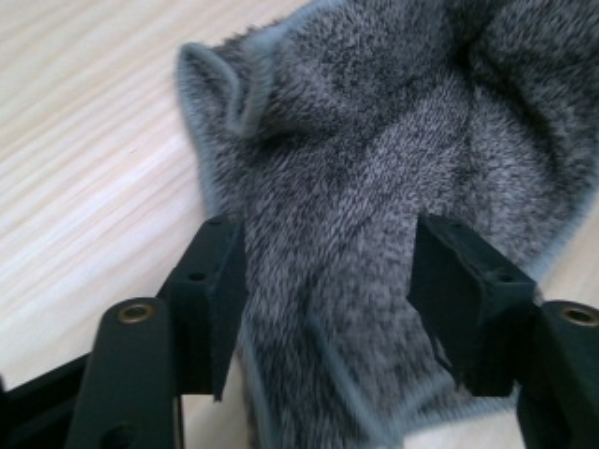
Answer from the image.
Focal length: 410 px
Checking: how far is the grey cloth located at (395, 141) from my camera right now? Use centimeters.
17.3 cm
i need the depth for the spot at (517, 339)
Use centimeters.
7.3 cm
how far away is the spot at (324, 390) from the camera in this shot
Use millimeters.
123 mm
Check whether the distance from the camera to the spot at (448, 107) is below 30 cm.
yes
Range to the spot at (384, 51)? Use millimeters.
155 mm
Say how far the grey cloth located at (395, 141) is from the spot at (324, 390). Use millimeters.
104 mm
